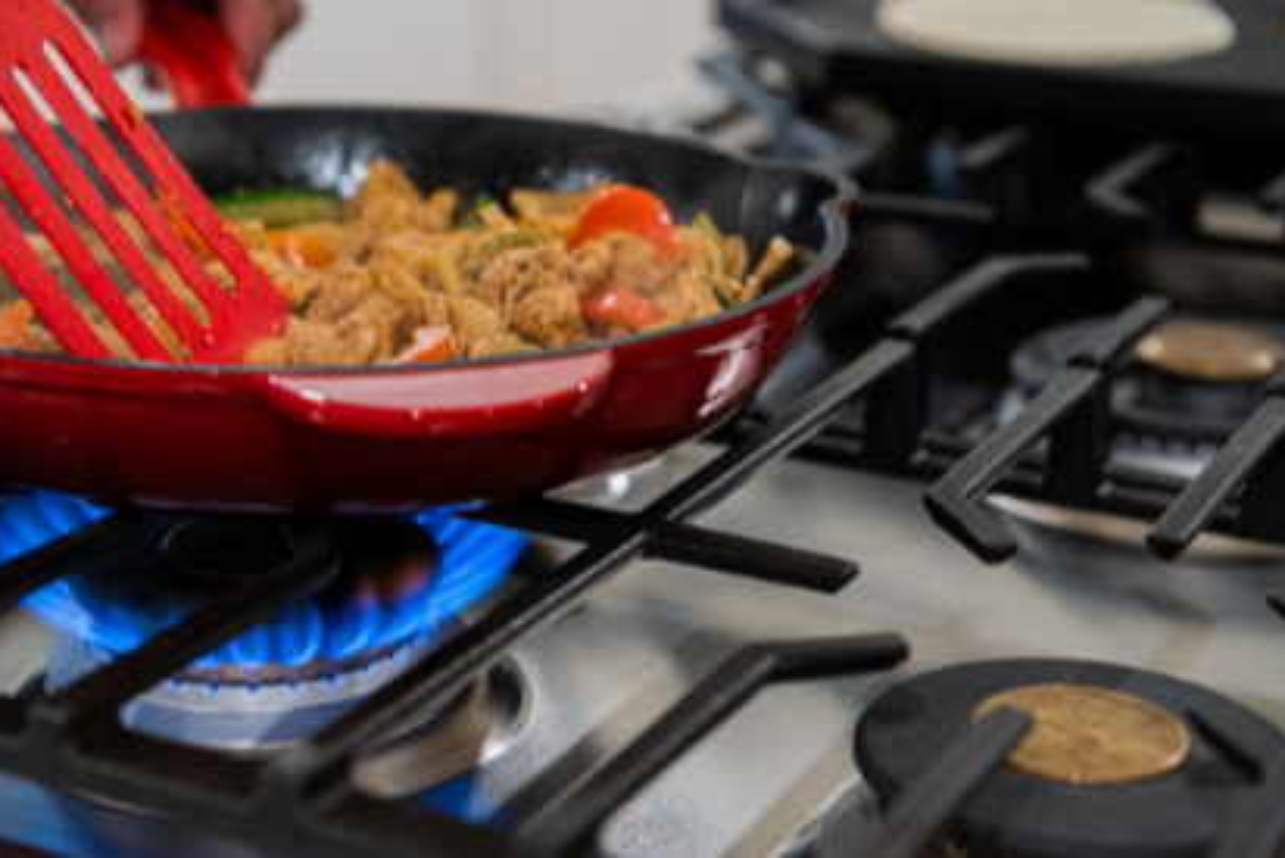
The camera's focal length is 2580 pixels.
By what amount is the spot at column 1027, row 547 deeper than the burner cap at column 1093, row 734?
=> Approximately 16.7 centimetres.
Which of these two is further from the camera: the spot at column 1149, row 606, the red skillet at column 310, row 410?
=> That's the spot at column 1149, row 606.
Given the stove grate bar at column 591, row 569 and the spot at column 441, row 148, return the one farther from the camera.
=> the spot at column 441, row 148
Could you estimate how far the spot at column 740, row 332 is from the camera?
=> Somewhere near 64.7 centimetres.
